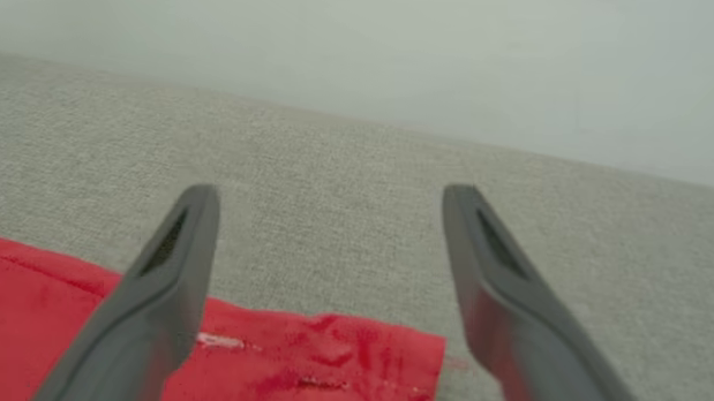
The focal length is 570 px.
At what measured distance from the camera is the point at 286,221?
0.839 ft

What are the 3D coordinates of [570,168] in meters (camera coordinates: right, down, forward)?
(0.128, -0.020, 0.348)

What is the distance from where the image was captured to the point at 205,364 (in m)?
0.19

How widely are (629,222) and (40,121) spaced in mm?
325

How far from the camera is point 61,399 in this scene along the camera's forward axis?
0.212 feet

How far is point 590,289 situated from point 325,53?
1.152 ft

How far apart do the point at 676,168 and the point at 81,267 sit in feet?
1.64

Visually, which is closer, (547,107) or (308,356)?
(308,356)

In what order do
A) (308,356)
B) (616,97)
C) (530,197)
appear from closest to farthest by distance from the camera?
(308,356) < (530,197) < (616,97)

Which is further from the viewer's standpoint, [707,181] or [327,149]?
[707,181]

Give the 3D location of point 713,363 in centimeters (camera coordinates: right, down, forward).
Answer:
(13.7, 6.3, 22.6)

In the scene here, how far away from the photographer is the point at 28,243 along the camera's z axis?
0.22 meters

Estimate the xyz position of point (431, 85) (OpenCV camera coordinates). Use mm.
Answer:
(68, -107, 521)

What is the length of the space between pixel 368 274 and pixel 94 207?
126mm

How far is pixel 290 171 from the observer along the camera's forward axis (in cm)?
29.3

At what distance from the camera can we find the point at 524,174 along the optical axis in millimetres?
329

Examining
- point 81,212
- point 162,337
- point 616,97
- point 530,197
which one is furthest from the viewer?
point 616,97

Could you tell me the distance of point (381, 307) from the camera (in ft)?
0.73

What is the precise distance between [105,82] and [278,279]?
0.23 m

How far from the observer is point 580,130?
51.6 cm

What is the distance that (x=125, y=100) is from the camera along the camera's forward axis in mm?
344

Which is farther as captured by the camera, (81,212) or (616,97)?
(616,97)

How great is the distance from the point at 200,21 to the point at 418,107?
0.747 ft
